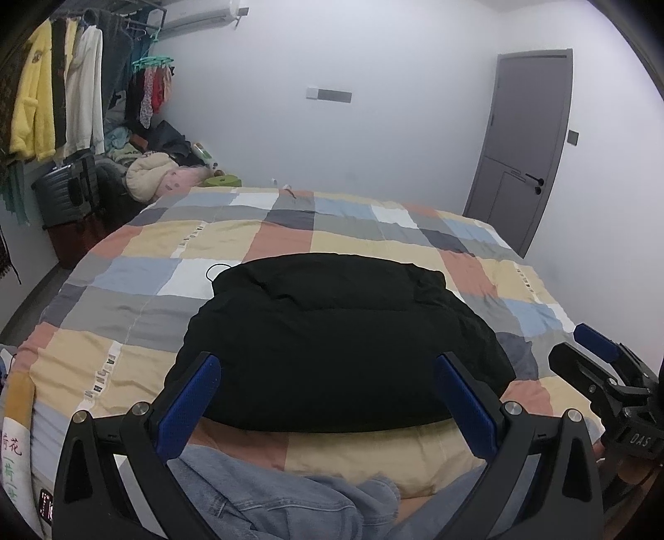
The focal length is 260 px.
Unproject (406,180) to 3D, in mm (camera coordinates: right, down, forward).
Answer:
(690, -857, 2028)

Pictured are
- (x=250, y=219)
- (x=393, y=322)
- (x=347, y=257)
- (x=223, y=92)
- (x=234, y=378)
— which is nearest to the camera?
(x=234, y=378)

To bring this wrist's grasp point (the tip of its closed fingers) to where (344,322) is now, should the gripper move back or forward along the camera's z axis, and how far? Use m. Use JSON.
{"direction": "forward", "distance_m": 0.216}

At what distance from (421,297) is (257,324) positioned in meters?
0.280

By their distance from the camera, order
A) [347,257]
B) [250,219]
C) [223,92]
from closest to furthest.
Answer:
[347,257] → [250,219] → [223,92]

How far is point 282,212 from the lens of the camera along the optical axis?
97.5 cm

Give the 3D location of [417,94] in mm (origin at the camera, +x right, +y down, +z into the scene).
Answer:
(726, -1481, 1568)

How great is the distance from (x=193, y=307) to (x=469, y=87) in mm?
2456

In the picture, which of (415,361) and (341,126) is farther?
(341,126)

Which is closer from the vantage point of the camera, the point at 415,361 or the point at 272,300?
the point at 415,361

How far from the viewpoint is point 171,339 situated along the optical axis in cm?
44.5

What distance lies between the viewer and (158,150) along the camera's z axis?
148.0 centimetres

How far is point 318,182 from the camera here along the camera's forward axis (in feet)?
6.763

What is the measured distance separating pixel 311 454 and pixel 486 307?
61.4cm

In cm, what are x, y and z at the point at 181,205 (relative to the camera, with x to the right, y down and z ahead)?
(-63.1, -31.8, 95.3)

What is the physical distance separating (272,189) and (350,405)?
1.105m

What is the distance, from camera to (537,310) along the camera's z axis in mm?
662

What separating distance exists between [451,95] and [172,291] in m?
2.324

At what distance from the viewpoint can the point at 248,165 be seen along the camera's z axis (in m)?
1.939

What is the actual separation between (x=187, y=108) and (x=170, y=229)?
5.278 feet

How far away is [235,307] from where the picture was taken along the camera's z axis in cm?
37.2

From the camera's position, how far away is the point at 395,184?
2058mm

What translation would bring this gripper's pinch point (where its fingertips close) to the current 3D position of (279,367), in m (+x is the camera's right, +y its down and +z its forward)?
(-0.061, 0.077, 0.177)

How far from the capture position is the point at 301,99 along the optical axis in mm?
1626

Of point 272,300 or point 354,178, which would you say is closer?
point 272,300

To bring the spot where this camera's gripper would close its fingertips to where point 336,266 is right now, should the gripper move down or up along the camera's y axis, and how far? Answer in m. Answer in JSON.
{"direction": "up", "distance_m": 0.058}

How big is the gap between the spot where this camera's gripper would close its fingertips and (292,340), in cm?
20.6
